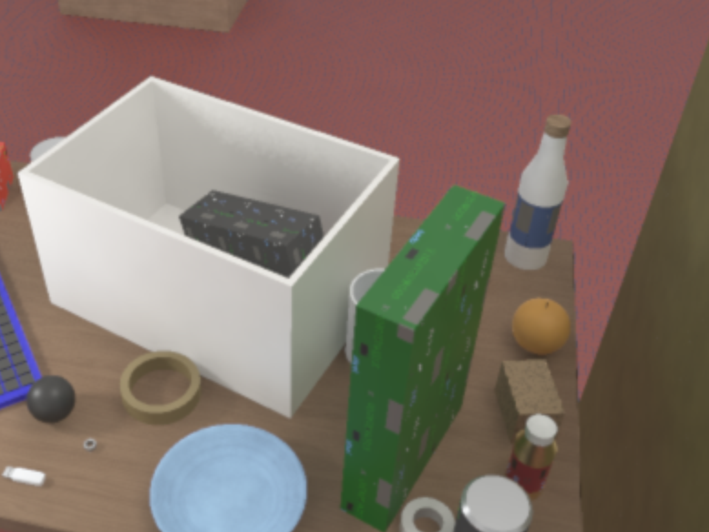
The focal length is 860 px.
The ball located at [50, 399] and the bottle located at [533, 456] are 54 centimeters apart.
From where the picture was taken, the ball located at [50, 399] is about 97 centimeters away.
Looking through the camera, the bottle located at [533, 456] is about 93 centimeters away.
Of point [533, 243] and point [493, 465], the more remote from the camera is point [533, 243].
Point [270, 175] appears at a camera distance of 117 centimeters.
